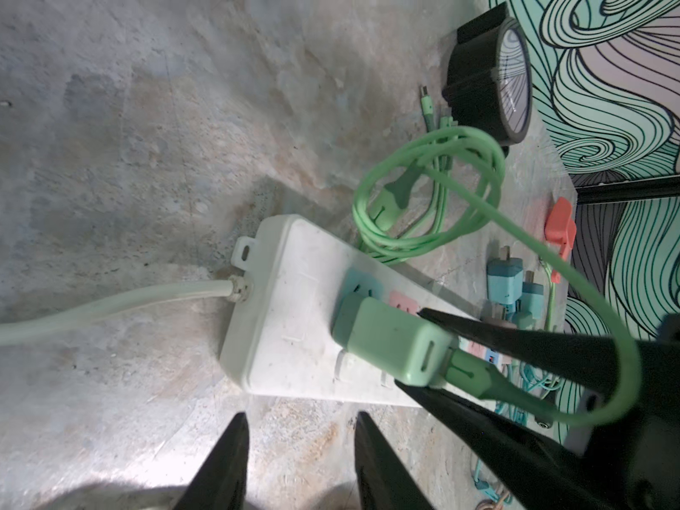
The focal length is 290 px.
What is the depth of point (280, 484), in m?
0.169
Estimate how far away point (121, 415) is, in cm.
11.8
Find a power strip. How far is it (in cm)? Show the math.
Position in the image: (281, 355)
Opposite edges: (285, 396), (367, 255)
Size in the image = sqrt((367 - 285)^2 + (396 - 255)^2) = 163 px
Real size: about 7.7 cm
Distance from the camera = focal length * real size / size in the image = 290 * 7.7 / 163 = 13.7 cm
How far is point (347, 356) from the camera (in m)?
0.149
